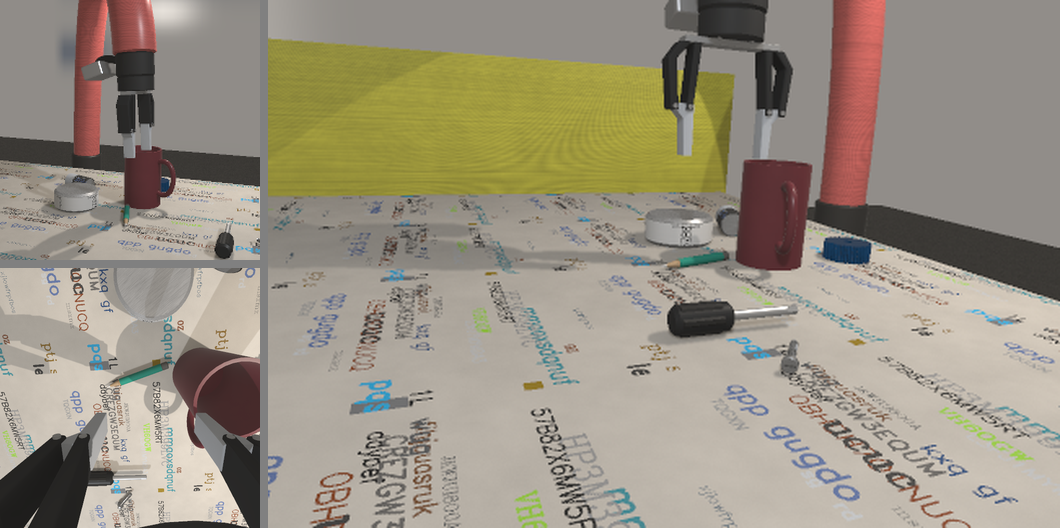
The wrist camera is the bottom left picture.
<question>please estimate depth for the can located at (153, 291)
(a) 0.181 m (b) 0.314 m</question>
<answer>(a) 0.181 m</answer>
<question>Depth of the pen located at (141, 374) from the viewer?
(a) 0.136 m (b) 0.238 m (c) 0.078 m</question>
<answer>(b) 0.238 m</answer>
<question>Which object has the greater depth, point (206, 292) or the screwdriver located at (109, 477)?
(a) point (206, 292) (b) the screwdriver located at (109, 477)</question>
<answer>(b) the screwdriver located at (109, 477)</answer>
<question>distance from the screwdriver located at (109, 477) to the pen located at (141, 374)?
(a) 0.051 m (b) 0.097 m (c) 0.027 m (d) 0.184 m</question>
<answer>(d) 0.184 m</answer>
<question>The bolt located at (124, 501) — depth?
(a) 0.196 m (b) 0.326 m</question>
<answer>(b) 0.326 m</answer>
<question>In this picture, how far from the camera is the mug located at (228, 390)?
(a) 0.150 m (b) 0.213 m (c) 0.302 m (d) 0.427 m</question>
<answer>(b) 0.213 m</answer>
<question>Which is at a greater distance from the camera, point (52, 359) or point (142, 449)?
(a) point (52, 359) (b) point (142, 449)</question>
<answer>(b) point (142, 449)</answer>
